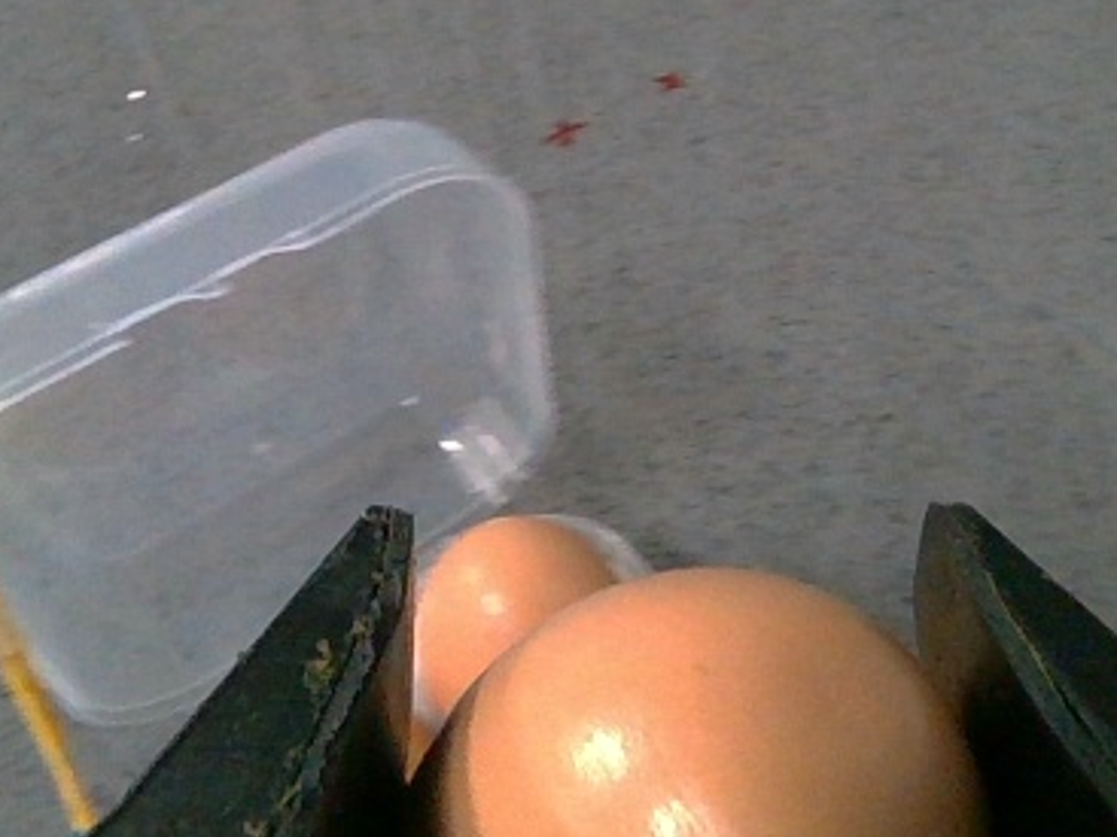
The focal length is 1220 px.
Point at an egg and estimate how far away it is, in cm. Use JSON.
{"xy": [704, 786], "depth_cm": 7.2}
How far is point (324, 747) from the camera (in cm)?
7.1
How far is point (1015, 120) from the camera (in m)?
0.385
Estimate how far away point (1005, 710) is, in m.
0.078
